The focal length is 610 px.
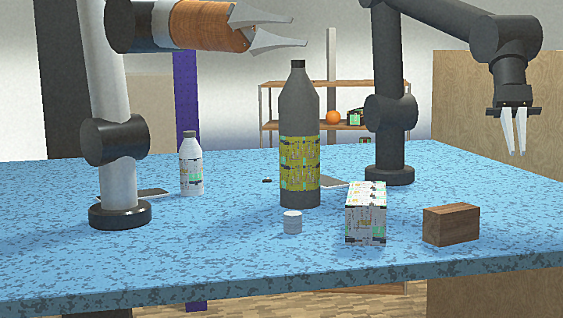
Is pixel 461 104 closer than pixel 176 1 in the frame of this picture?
No

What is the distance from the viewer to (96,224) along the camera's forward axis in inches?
45.89

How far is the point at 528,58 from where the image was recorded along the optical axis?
3.964ft

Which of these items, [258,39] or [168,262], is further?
[168,262]

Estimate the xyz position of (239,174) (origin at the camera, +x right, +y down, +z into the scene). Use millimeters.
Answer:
(-114, 41, 1660)

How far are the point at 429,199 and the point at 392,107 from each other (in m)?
0.248

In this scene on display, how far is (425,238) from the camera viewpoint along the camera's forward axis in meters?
1.060

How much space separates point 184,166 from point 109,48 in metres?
0.360

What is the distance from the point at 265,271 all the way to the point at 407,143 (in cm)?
127.7

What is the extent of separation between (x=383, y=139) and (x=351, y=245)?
498mm

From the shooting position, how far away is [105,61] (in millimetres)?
1143

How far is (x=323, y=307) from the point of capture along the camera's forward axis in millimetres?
2662

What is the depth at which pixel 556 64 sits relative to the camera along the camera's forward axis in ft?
4.870

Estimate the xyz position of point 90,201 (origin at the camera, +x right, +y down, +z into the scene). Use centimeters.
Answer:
(-43.6, 9.7, 139.3)

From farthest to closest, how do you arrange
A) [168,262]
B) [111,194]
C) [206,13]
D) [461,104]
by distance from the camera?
[461,104]
[111,194]
[168,262]
[206,13]

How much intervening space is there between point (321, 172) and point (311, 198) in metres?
0.374

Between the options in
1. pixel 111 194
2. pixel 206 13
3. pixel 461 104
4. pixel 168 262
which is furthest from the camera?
pixel 461 104

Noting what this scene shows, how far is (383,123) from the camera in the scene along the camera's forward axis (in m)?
1.459

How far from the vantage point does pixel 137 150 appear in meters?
1.176

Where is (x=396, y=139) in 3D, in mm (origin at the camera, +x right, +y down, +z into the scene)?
(278, -48, 1485)

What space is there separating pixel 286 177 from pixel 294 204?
6.0 cm

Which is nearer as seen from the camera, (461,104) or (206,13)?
(206,13)

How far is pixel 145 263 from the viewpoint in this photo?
38.79 inches
